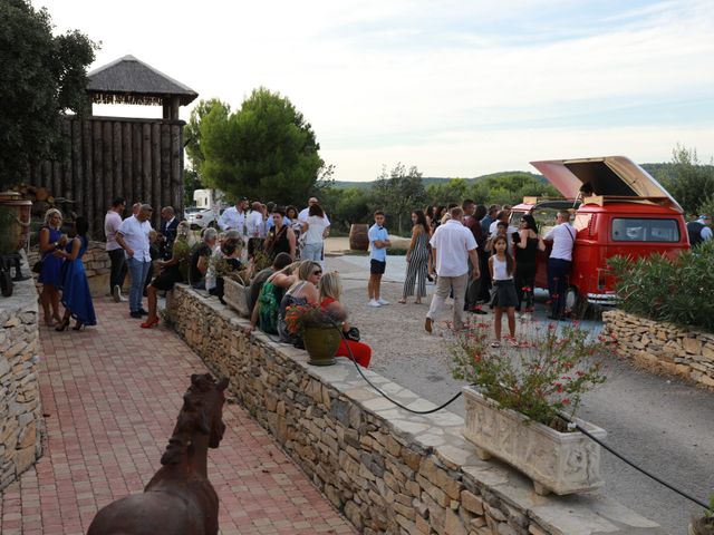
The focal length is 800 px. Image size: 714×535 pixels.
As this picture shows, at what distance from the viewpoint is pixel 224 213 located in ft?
54.8

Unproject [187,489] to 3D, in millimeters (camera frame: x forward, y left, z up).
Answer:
(3486, 738, -972)

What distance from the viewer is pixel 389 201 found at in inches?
1422

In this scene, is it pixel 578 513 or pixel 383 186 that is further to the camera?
pixel 383 186

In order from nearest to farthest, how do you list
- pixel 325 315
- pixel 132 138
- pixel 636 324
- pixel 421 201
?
pixel 325 315, pixel 636 324, pixel 132 138, pixel 421 201

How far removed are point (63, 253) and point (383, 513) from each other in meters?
8.09

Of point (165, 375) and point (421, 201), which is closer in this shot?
point (165, 375)

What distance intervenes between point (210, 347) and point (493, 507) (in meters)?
7.33

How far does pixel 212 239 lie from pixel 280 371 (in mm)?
5684

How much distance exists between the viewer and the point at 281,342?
8367mm

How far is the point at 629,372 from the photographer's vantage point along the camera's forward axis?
392 inches

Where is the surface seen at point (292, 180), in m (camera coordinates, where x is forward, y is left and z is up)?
(45.59, 3.66, 5.00)

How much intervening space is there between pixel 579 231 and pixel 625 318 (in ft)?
8.86

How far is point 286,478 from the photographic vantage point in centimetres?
720

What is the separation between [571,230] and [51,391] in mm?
8187

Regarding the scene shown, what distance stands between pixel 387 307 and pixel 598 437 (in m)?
10.3

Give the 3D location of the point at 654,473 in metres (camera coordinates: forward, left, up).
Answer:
(6.42, -2.39, -1.66)

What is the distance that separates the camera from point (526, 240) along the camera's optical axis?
44.1ft

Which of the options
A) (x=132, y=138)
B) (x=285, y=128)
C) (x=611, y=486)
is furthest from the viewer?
(x=285, y=128)

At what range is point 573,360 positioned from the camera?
4672mm

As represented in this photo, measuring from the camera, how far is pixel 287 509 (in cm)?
654

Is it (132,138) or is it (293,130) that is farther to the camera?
(293,130)

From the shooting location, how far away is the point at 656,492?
6.02 meters
